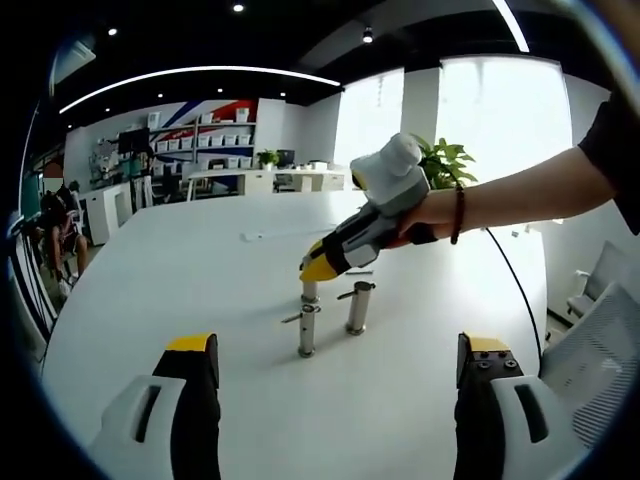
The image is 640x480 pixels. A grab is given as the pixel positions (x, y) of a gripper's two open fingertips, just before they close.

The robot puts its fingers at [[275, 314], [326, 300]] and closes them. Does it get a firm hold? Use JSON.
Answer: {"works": false, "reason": "misses"}

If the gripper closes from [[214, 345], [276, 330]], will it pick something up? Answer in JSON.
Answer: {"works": false, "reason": "misses"}

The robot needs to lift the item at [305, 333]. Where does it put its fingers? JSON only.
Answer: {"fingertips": [[278, 333], [325, 334]]}

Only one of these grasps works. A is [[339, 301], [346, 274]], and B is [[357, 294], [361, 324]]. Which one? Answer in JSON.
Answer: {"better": "B", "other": "finger_hits_object"}

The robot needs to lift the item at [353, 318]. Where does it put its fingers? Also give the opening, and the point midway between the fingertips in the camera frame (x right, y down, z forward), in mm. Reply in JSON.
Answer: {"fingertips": [[321, 306], [386, 308]], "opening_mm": 74, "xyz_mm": [25, 73, 230]}

